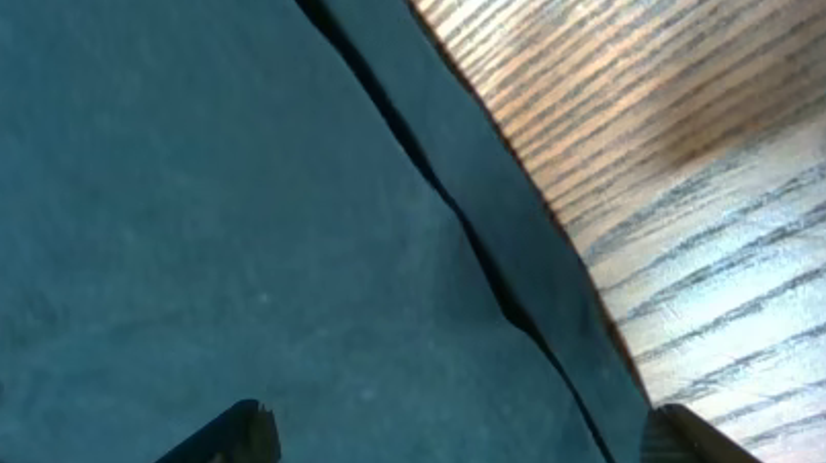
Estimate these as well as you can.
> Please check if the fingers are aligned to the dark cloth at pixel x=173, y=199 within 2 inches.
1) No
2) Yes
1)
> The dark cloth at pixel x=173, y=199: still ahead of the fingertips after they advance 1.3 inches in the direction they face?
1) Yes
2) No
1)
